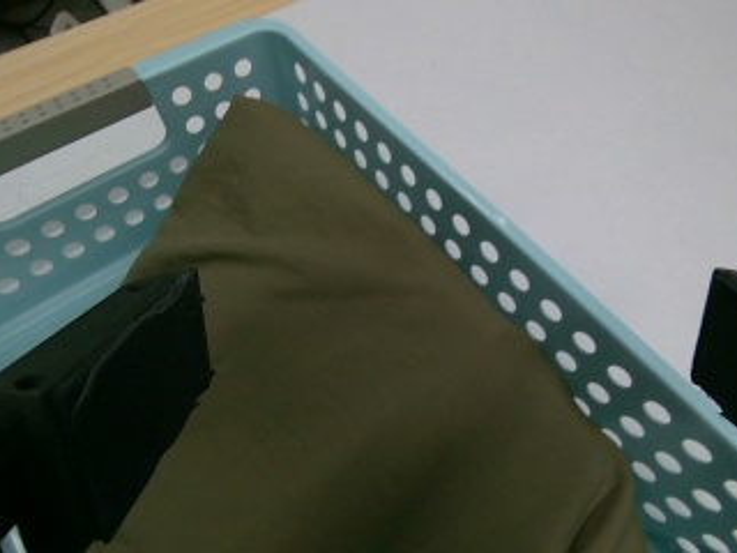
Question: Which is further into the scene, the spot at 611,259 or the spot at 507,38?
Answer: the spot at 507,38

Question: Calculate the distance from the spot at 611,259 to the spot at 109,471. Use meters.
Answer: about 0.24 metres

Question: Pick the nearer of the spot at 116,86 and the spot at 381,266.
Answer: the spot at 381,266

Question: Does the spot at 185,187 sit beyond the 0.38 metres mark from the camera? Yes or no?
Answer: no

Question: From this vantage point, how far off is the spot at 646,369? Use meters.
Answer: about 0.14 metres

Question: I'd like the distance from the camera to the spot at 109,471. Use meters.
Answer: about 0.07 metres

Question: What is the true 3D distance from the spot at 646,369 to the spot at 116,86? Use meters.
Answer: about 0.22 metres

